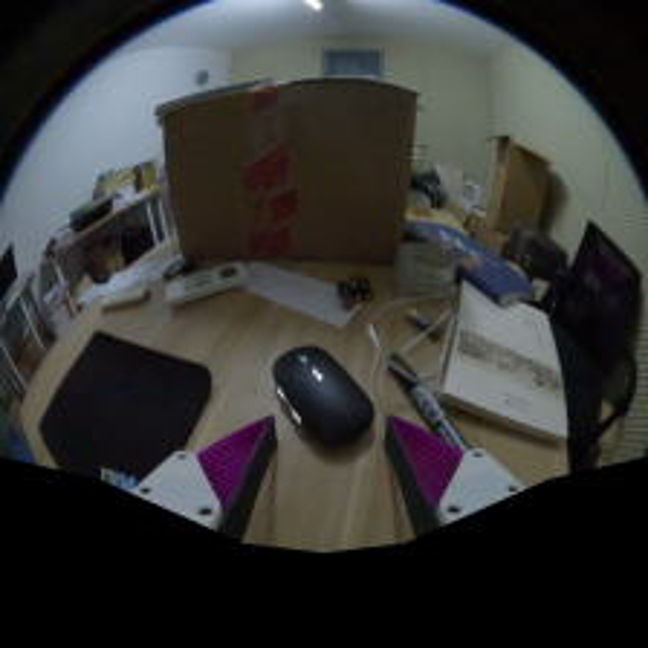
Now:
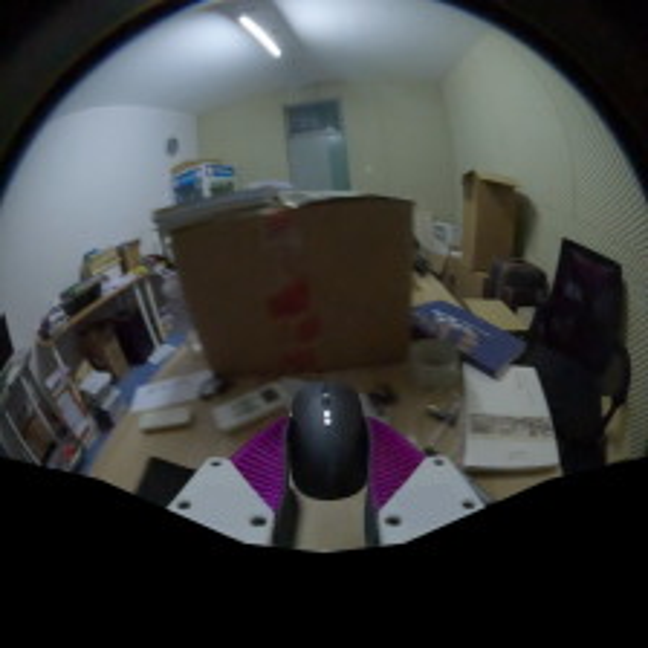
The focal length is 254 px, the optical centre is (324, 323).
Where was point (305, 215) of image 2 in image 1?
[294, 92]
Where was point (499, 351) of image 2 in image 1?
[506, 282]
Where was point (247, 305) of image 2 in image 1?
[222, 176]
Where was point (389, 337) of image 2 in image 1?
[376, 229]
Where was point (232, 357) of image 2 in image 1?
[203, 235]
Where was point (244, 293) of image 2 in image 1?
[221, 164]
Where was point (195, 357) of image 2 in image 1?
[175, 246]
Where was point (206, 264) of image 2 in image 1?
[191, 138]
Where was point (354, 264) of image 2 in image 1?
[341, 138]
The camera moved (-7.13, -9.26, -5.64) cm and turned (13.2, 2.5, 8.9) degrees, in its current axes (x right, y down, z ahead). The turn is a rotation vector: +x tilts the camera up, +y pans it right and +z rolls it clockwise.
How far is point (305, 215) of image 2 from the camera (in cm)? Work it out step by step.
Same point in image 1: (294, 92)
Lens distortion: too large to triangulate
Depth by eye ≈ 35.1 cm
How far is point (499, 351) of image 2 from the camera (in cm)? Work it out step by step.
Same point in image 1: (506, 282)
Lens distortion: too large to triangulate
Depth by eye ≈ 43.0 cm
